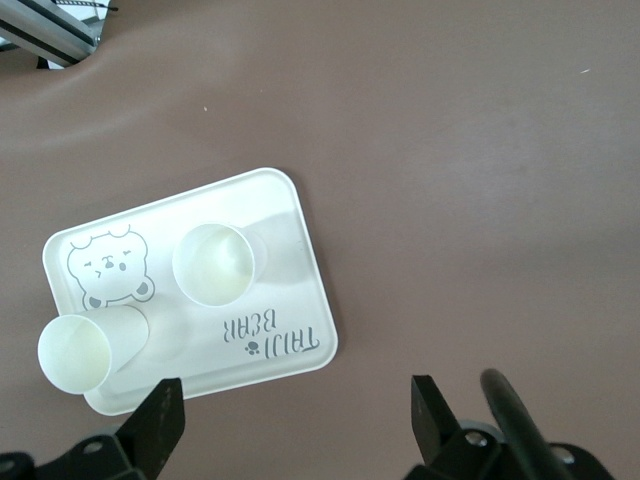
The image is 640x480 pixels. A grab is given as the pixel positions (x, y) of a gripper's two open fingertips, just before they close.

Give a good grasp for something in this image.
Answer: [[77, 304], [114, 384]]

